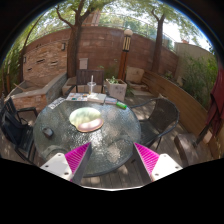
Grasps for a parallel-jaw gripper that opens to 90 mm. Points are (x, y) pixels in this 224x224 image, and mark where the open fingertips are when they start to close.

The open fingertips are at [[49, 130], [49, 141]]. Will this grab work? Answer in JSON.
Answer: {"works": false, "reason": "finger_hits_object"}

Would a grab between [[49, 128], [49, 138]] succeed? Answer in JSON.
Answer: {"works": true}

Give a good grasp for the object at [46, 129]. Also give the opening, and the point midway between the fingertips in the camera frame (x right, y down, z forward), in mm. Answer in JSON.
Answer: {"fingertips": [[46, 138], [52, 128]], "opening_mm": 89, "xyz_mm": [-377, 130, 411]}

